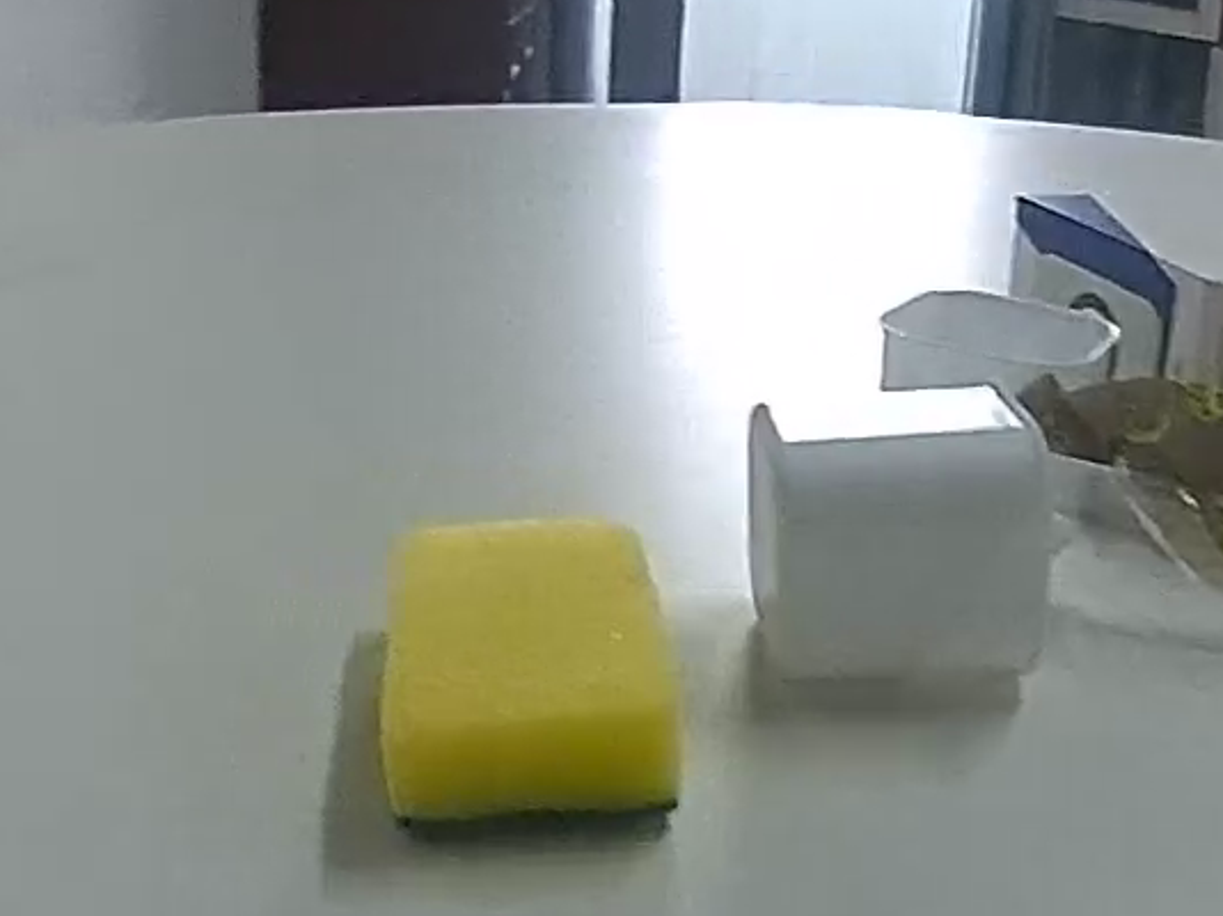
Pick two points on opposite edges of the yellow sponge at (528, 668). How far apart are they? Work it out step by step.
Real span ≈ 5.5 cm
Edge pixels: (383, 677), (671, 660)
Apparent span = √((671 − 383)² + (677 − 660)²) = 289 px
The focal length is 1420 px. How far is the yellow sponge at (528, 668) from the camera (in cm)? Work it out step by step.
Distance from the camera = focal length × real span ÷ apparent span = 1420 × 5.5 ÷ 289 = 27.0 cm
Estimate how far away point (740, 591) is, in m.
0.36
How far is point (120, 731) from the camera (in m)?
0.29
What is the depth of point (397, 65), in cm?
223.9
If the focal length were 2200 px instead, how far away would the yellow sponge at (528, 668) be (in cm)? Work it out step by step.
Distance from the camera = focal length × real span ÷ apparent span = 2200 × 5.5 ÷ 289 = 41.9 cm
